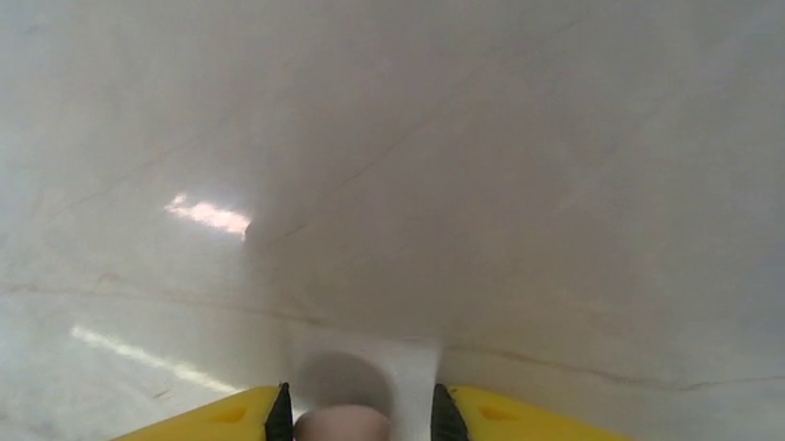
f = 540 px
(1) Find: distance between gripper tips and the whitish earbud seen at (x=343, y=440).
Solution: approximately 0.6 cm
